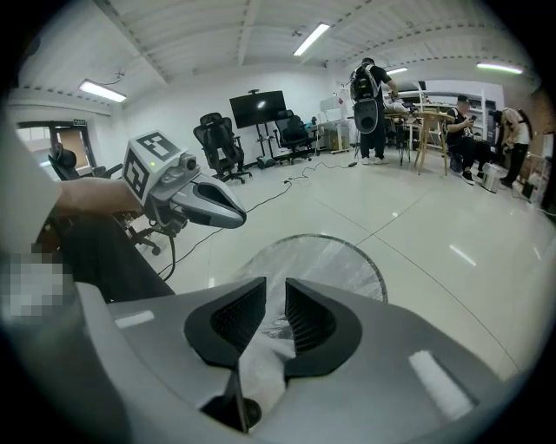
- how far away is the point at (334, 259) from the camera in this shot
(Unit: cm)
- 23.6 cm
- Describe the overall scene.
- A bright white room with a glossy floor is seen through a fisheye lens, with a gripper's dark ribbed jaws in the foreground above a round table. Another gripper device with black-and-white markers is on the left, beside a person's arm. Office chairs, a screen on a stand and several people are in the background.
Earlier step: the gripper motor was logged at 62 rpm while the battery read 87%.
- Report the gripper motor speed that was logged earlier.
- The gripper motor was logged at 62 rpm.
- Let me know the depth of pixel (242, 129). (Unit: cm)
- 281.1 cm
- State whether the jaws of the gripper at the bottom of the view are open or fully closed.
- Open
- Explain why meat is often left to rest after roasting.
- Resting lets the juices settle back through the meat, so less runs out when it is cut.
